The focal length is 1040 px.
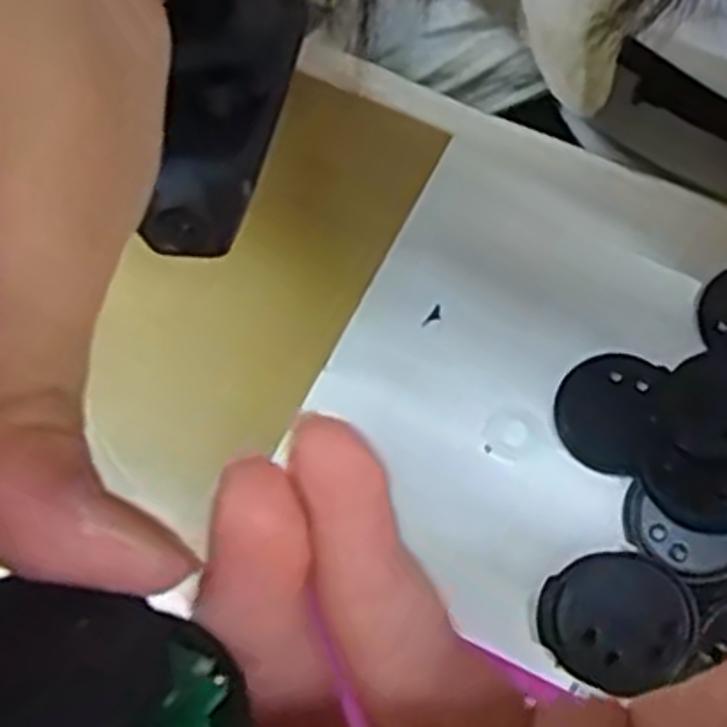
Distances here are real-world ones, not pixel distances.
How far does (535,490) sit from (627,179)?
8.9 cm

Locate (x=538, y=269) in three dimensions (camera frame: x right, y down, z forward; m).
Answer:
(0.045, -0.024, 0.264)

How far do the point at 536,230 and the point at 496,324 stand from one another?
29 mm

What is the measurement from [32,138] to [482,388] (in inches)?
6.22

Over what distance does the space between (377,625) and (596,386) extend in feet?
0.515

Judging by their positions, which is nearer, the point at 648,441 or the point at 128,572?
the point at 128,572

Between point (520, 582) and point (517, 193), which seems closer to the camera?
point (520, 582)

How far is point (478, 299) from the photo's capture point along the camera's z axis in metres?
0.262

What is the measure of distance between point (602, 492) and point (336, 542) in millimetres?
152

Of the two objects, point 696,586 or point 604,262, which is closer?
point 696,586

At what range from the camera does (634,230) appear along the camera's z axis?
266mm

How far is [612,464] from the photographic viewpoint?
0.243m

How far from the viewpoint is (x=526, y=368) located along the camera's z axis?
25.5 cm

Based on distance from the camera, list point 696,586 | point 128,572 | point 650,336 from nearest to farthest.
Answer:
1. point 128,572
2. point 696,586
3. point 650,336

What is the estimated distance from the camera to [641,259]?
0.263 m

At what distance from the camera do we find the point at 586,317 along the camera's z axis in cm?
25.7

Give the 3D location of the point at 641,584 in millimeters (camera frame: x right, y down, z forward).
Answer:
(62, 49, 229)

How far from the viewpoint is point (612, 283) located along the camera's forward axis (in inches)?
10.26

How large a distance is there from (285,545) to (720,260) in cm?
19.1

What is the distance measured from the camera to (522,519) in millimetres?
242

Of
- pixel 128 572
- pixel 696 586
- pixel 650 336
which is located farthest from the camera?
pixel 650 336

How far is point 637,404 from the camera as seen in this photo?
0.808 ft

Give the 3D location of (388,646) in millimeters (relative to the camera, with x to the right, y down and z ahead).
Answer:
(3, 29, 104)
